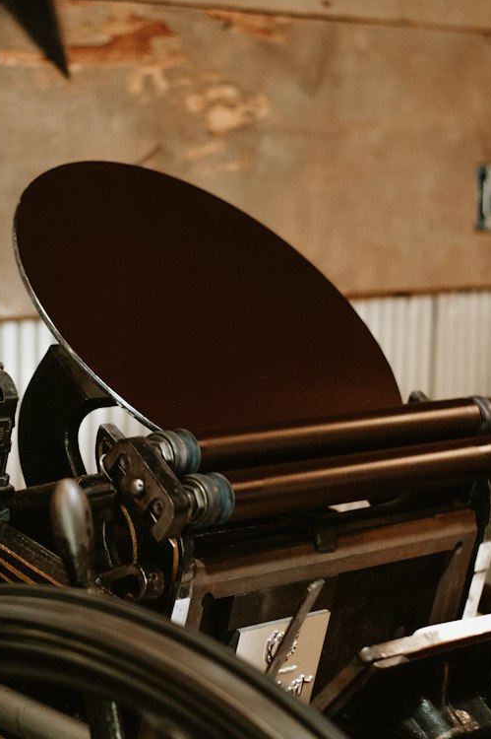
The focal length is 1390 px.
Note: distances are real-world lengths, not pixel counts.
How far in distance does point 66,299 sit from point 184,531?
1.07ft

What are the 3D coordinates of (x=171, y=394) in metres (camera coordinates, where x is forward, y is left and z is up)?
(1.53, 0.08, -0.03)

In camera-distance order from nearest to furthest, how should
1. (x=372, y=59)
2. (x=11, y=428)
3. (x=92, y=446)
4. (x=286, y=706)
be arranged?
1. (x=286, y=706)
2. (x=11, y=428)
3. (x=92, y=446)
4. (x=372, y=59)

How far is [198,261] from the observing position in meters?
1.74

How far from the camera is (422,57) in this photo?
9.66ft

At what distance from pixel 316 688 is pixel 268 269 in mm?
551

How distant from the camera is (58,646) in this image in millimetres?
1030

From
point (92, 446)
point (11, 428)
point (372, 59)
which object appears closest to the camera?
point (11, 428)

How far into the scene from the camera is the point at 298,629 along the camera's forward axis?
1.45 meters

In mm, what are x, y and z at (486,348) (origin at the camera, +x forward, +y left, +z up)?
(3093, -529, 45)

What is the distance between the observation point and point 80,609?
1037mm

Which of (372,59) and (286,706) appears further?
(372,59)

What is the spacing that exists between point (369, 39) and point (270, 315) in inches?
49.4

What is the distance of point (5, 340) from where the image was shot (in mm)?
2325

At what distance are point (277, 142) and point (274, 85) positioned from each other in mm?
107

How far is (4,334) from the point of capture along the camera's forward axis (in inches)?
91.5

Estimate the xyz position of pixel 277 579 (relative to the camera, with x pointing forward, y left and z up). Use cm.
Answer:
(143, -3, -22)

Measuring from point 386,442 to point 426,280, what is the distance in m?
1.49

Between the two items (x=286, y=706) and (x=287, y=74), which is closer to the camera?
(x=286, y=706)

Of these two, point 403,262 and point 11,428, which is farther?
point 403,262

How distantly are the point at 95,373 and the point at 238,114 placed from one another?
4.23 ft

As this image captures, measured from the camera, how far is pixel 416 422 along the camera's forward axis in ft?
5.13

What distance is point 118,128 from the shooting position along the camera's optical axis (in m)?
2.44
